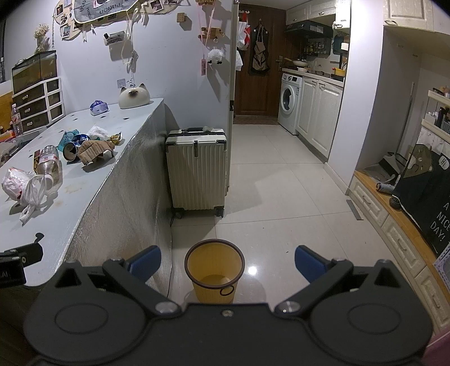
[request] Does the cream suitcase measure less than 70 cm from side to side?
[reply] Yes
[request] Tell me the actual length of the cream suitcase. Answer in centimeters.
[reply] Roughly 52.8 cm
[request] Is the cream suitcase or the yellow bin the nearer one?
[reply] The yellow bin
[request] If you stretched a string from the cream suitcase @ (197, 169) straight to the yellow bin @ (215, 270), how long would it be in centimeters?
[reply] Roughly 57.4 cm
